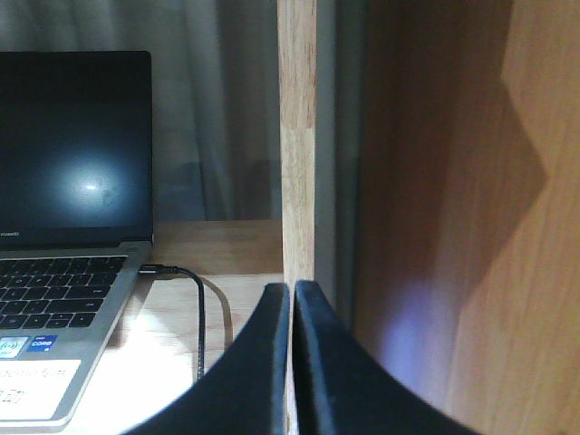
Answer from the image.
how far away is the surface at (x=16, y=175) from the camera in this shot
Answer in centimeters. 49.4
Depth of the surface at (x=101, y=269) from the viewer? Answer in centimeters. 44.6
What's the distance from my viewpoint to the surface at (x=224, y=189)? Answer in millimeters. 678
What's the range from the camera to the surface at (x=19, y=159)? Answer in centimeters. 49.4
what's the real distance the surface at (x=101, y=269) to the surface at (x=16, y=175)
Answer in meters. 0.156
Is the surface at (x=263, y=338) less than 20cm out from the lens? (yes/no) yes
